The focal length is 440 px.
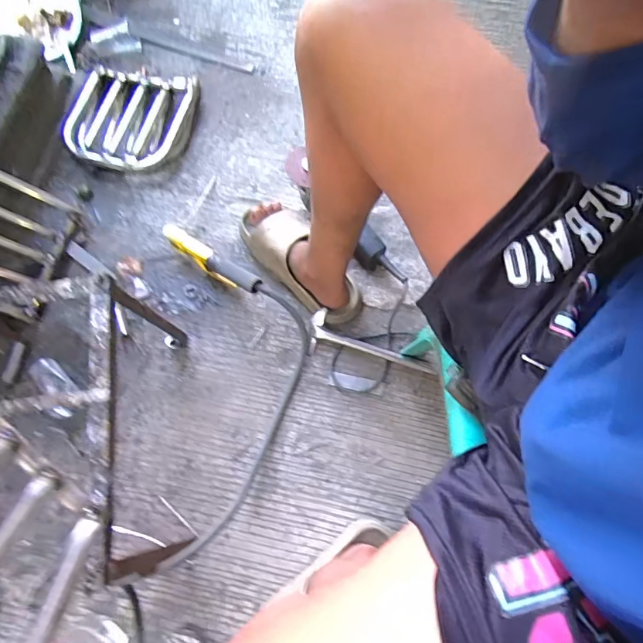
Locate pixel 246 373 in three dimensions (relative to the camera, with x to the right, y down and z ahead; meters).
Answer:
(-0.140, 0.098, 0.827)

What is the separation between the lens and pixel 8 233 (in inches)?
32.55

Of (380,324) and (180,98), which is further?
(180,98)

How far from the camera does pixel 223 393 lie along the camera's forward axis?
2.680 ft

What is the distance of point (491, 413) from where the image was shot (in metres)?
0.406

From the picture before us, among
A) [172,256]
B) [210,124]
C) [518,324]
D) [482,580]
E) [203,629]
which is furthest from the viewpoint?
[210,124]

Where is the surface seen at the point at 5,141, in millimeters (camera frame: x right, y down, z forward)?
(-626, -356, 870)

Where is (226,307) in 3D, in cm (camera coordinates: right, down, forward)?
(-18.8, -2.7, 86.7)

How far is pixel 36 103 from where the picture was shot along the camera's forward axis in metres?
0.901

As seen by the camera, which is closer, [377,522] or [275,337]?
[377,522]

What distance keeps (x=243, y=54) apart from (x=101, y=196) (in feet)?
1.574

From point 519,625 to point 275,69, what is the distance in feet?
3.627

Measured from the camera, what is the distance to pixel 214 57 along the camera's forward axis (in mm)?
1048

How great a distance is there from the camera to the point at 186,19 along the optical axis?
1.082 meters

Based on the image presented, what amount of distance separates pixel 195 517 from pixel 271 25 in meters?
1.118

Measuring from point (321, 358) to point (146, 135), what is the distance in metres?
0.619

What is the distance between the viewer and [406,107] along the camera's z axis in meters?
0.357

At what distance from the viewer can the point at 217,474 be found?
77.7 centimetres

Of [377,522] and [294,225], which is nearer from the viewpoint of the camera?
[377,522]

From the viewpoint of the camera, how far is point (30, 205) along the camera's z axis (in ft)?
2.776

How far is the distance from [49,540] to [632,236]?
94.6 centimetres

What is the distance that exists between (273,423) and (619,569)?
62.4 centimetres

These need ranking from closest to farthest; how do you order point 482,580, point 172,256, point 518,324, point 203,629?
point 482,580 → point 518,324 → point 203,629 → point 172,256
